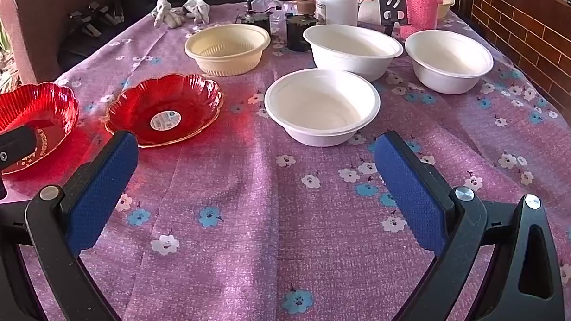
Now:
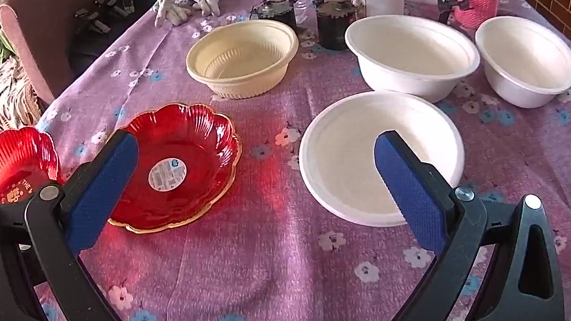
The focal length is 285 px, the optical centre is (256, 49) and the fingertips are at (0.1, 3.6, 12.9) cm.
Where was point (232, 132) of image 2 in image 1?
[218, 90]
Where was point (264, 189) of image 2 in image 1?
[238, 129]
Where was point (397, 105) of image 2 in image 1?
[337, 77]
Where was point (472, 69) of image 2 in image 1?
[392, 56]
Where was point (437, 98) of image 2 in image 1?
[369, 78]
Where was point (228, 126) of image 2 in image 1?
[215, 86]
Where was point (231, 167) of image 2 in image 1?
[216, 111]
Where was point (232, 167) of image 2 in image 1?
[217, 111]
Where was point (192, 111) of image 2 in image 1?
[188, 76]
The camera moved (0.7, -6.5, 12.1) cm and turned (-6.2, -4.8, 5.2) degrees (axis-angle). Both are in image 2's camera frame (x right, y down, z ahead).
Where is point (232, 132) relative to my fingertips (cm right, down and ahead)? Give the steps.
Same point in image 1: (218, 90)
Lens distortion: small
With the camera's turn undone = (218, 90) rotated by (6.2, 4.8, -5.2) degrees = (245, 61)
Parallax in y = 61 - 132 = -71 px
Pixels from centre = 61 - 49 = 12 px
Depth = (focal length * move down - pixels from centre * move ahead) / parallax = (285 * (-6.5) - 12 * 12.1) / (-71) = (-1852.5 - 145.2) / (-71) = -1997.7 / (-71) = 28.1 cm
Right of the camera ≈ -2.4 cm
Down from the camera ≈ 8.5 cm
Offset = (right, down, depth) - fingertips = (-2.4, 8.5, 28.1) - (0.1, 3.6, 12.9) = (-2.5, 4.9, 15.2) cm
If I closed now, would that point be between the fingertips? no
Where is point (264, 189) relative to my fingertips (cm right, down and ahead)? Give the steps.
Same point in image 1: (238, 129)
Lens distortion: too large to triangulate
Depth ≈ 23.6 cm
Right of the camera ≈ 0.8 cm
Down from the camera ≈ 12.7 cm
Offset = (right, down, depth) - fingertips = (0.8, 12.7, 23.6) - (0.1, 3.6, 12.9) = (0.7, 9.1, 10.7) cm
If I closed now, would that point be between the fingertips? no
